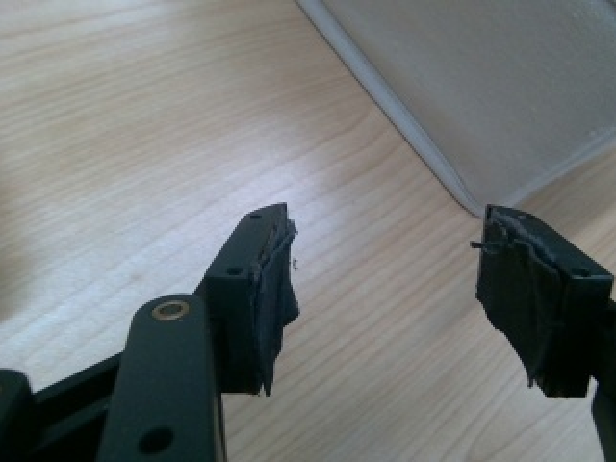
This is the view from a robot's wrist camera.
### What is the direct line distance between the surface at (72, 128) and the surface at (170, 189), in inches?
1.6

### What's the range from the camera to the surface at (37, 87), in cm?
15.6

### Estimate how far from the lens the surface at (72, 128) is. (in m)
0.154

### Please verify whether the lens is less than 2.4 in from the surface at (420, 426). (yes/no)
No

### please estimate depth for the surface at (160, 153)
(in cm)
15.6

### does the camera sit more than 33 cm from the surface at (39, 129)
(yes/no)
No

